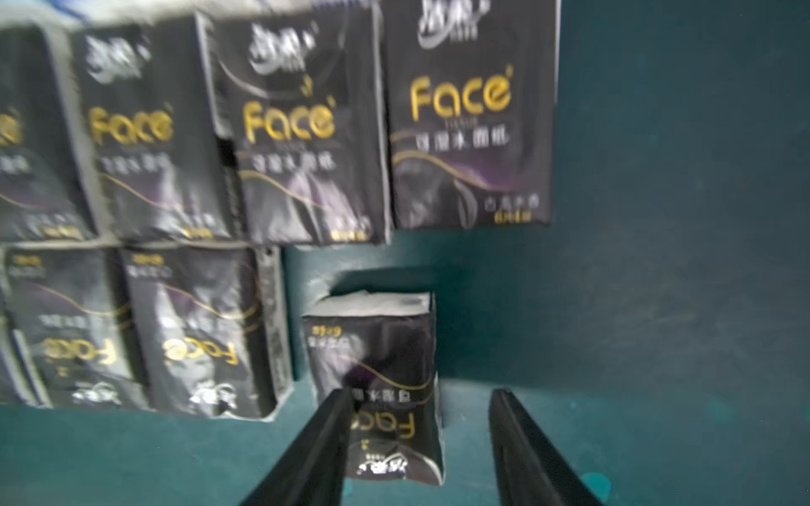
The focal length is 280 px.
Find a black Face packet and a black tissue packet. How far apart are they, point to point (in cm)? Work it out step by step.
Black Face packet: pixel (299, 64), depth ≈ 8.1 cm
Black tissue packet: pixel (85, 371), depth ≈ 10.8 cm
Offset in the image plane ≈ 13.1 cm
Depth offset = 10.8 − 8.1 = 2.7 cm
Straight-line distance = √(offset in the image plane² + depth offset²) = √(13.1² + 2.7²) = 13.4 cm
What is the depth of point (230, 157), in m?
0.090
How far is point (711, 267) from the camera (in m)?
0.103
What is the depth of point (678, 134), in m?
0.096
